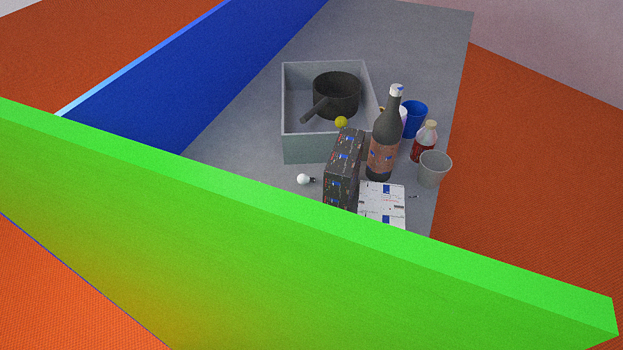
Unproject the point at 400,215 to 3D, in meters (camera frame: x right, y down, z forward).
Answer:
(0.233, 0.107, 0.856)

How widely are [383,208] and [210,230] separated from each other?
2.173 ft

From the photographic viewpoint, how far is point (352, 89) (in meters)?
1.202

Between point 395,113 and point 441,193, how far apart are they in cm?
132.4

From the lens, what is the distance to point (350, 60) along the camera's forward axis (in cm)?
118.6

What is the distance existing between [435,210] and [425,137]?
1.082m

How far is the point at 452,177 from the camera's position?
2.041m

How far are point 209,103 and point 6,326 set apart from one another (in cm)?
142.6

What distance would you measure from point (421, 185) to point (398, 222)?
0.167 metres

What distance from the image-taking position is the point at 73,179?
1.033 feet

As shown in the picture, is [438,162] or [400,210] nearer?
[400,210]

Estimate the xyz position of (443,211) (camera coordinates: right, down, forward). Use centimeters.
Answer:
(76.1, 21.0, 186.9)

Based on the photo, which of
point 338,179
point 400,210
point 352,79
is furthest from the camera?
point 352,79

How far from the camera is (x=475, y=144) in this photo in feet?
7.354

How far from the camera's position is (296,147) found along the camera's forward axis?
0.955m

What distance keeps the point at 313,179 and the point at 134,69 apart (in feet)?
1.746

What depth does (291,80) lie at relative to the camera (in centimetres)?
123.1

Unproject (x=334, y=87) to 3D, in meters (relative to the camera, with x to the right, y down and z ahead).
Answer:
(0.088, -0.331, 1.226)

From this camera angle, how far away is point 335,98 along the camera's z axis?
3.511 ft

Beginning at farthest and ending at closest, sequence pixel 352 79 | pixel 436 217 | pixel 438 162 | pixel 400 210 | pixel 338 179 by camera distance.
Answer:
1. pixel 436 217
2. pixel 352 79
3. pixel 438 162
4. pixel 400 210
5. pixel 338 179

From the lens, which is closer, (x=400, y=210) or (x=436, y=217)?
(x=400, y=210)

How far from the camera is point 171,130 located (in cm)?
97.0

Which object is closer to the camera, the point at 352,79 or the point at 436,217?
the point at 352,79
